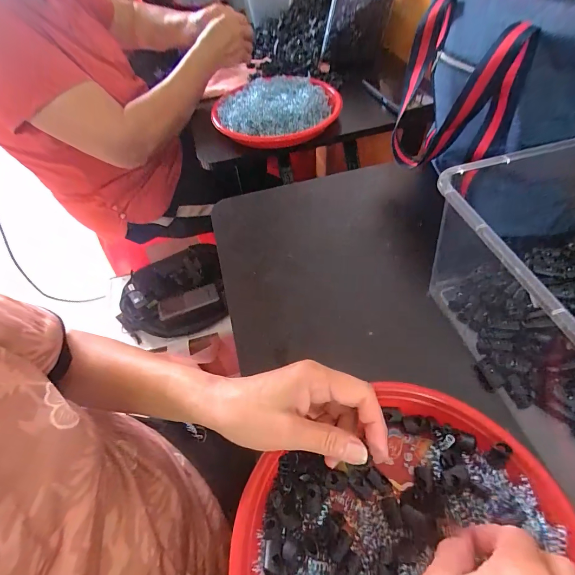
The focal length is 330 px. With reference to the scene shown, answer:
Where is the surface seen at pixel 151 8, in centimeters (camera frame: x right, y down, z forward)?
(-34.0, -69.8, 83.9)

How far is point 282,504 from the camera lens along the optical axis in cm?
25.9

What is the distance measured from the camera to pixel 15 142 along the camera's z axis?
25.64 inches

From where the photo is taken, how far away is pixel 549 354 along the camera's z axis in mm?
314

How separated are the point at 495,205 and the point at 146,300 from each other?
660 mm

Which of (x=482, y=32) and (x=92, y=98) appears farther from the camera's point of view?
(x=92, y=98)

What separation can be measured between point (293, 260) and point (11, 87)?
562mm

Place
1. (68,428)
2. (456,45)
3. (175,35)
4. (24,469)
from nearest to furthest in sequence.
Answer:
(24,469) < (68,428) < (456,45) < (175,35)

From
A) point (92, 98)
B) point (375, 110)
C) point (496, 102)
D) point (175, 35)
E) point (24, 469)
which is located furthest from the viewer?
point (175, 35)

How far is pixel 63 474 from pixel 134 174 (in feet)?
2.366

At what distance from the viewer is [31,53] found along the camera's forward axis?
1.833ft

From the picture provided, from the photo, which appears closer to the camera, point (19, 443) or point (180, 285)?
point (19, 443)

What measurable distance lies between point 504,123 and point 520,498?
376 mm

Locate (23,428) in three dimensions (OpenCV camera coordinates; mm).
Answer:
(-178, 95, 225)

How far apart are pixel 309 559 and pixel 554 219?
445 mm

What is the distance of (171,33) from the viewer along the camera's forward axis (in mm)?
858

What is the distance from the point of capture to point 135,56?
974 mm

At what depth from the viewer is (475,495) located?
0.259 m

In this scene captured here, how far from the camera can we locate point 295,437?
230 millimetres

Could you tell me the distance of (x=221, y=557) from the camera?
339 mm

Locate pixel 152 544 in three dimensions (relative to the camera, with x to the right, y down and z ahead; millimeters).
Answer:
(-107, 204, 266)

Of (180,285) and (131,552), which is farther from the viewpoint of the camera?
(180,285)

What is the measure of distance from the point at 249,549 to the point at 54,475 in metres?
0.145
